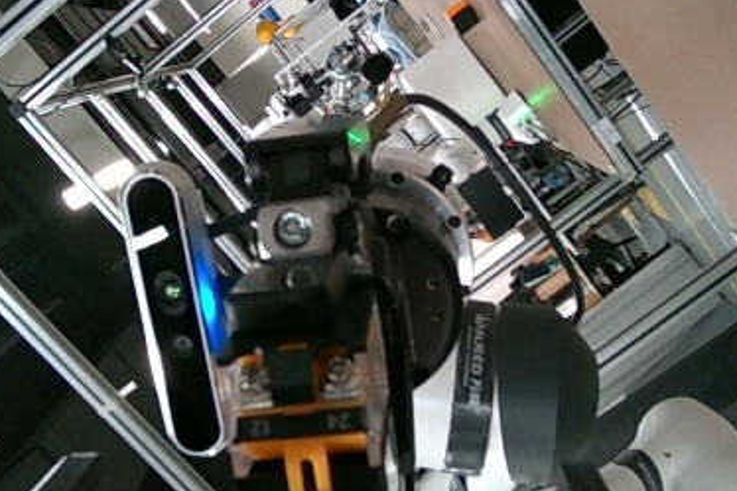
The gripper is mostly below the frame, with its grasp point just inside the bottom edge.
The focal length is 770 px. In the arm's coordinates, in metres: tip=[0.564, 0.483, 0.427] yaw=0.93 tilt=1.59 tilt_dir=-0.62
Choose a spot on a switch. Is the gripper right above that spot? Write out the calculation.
Switch: at (314, 415)
Going straight down, the gripper lands: right of the image
Offset right in the image ≈ -0.010 m
Offset up in the image ≈ -0.016 m
Image right, in the arm's axes = (cos(yaw), sin(yaw)) = (cos(0.93), sin(0.93)) = (0.598, 0.802)
Image up, in the arm's axes = (-sin(yaw), cos(yaw)) = (-0.802, 0.598)
Move = offset right × image right + offset up × image up = -0.010 × (0.598, 0.802) + (-0.016) × (-0.802, 0.598) = (0.007, -0.018) m
Goal = tip + move = (0.564, 0.483) + (0.007, -0.018) = (0.571, 0.465) m
Length of the move = √(0.007² + (-0.018)²) = 0.019 m
Lined up (within 0.02 m)? 0.019 < 0.02, so yes
